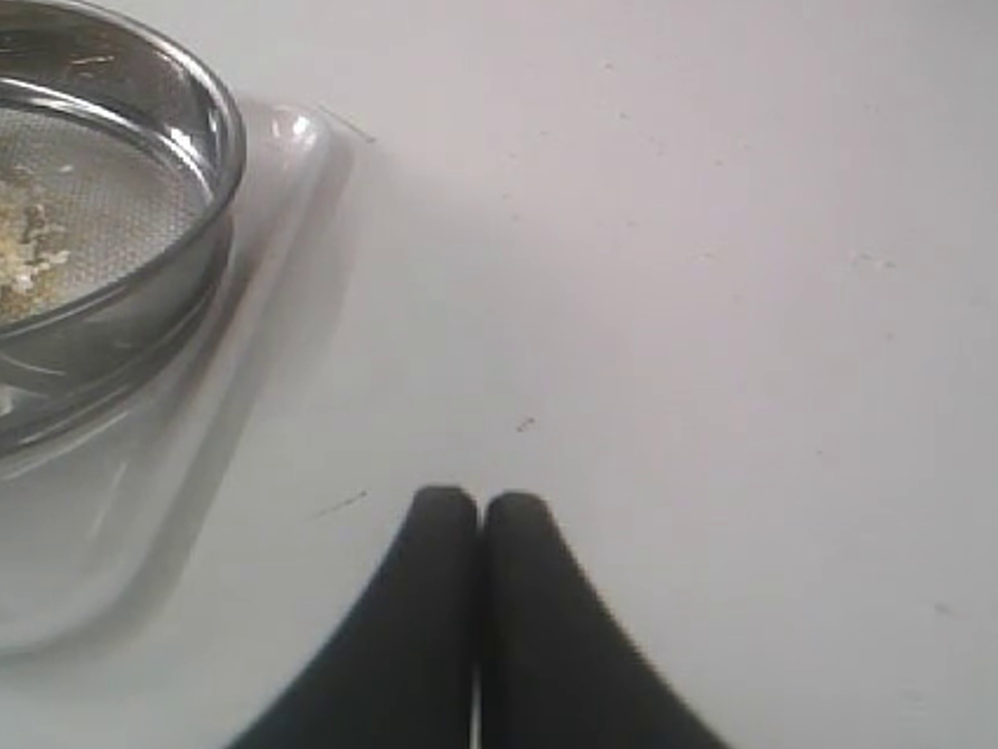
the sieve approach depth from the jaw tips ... 328 millimeters
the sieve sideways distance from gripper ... 156 millimeters left
